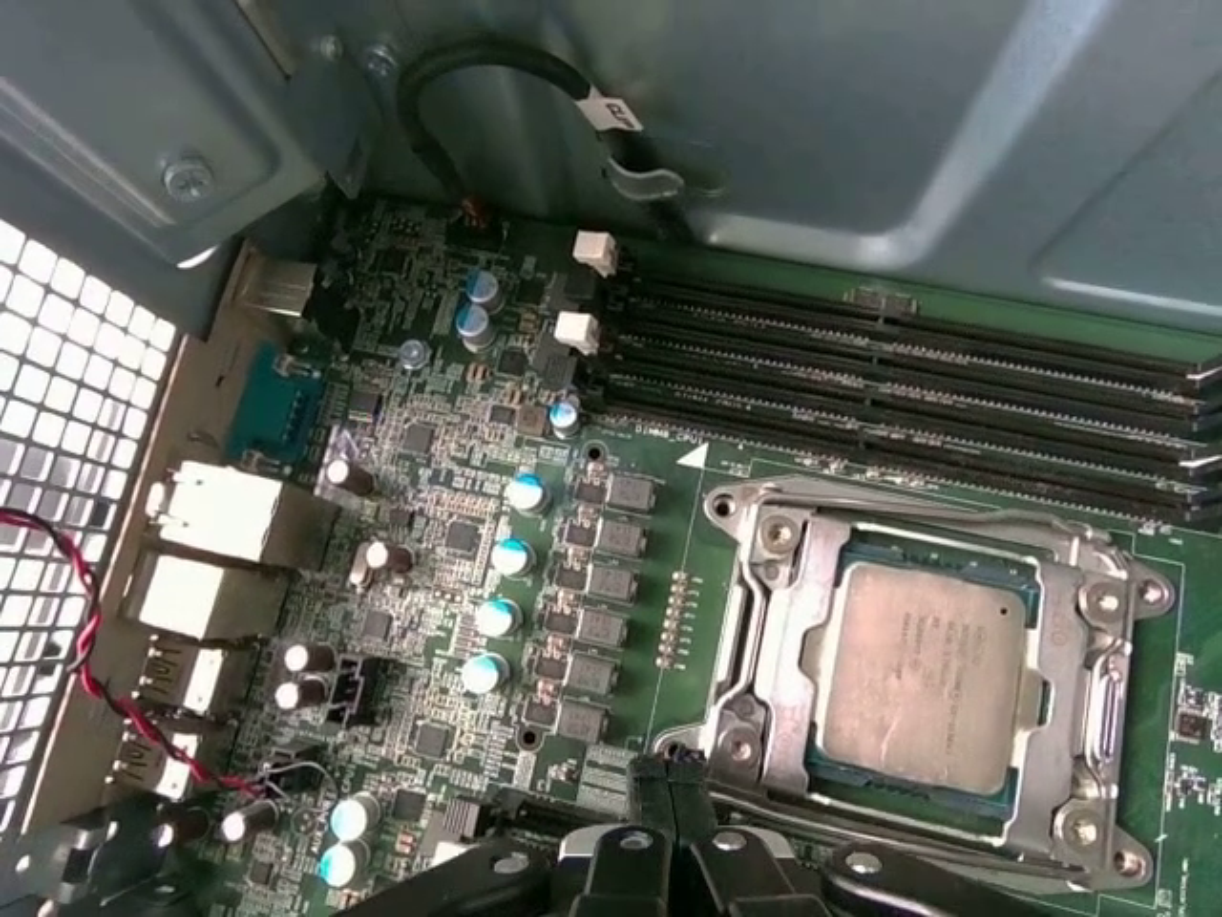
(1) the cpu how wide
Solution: Around 3.9cm, I'd say.
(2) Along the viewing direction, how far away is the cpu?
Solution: I'd say 15.7cm.
